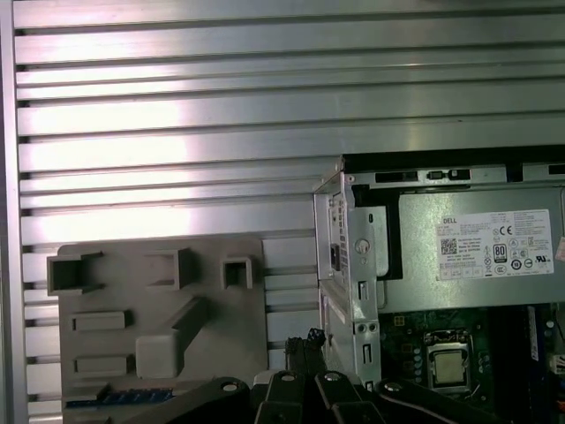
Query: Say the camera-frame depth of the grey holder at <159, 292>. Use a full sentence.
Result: Looking through the camera, the grey holder at <159, 292> is about 14.6 in away.
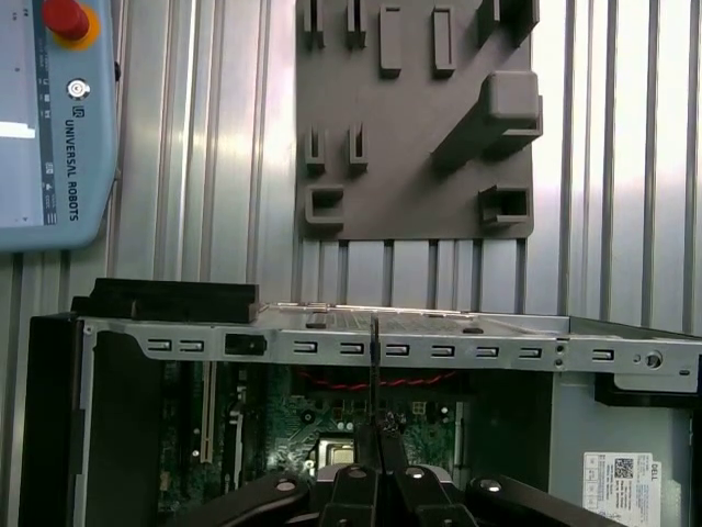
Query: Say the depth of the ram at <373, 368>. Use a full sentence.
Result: Looking through the camera, the ram at <373, 368> is about 7.6 in away.
